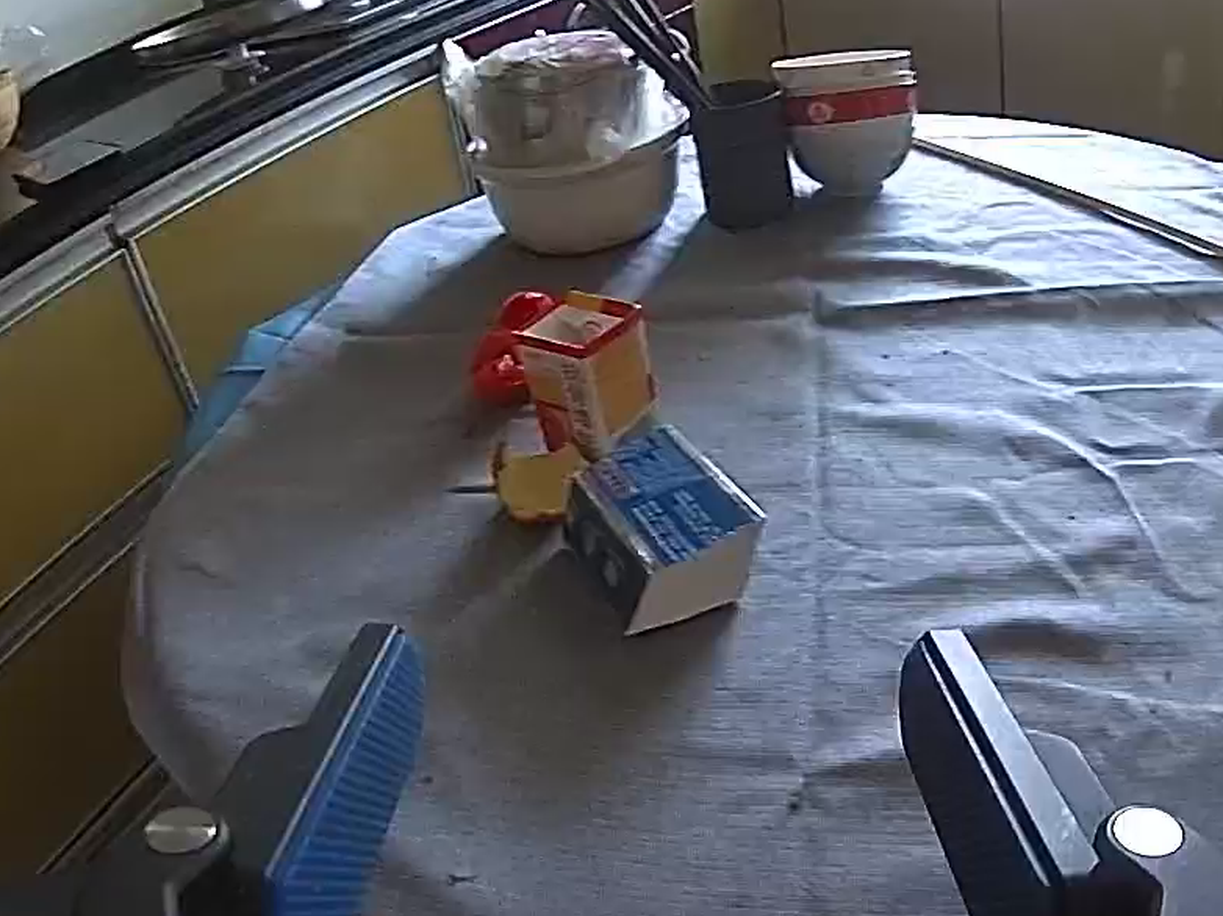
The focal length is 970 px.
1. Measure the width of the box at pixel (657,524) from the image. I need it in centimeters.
7cm
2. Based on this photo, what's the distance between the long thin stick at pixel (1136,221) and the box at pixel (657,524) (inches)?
19in
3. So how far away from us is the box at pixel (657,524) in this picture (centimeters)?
41cm
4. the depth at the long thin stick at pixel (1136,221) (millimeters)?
663mm
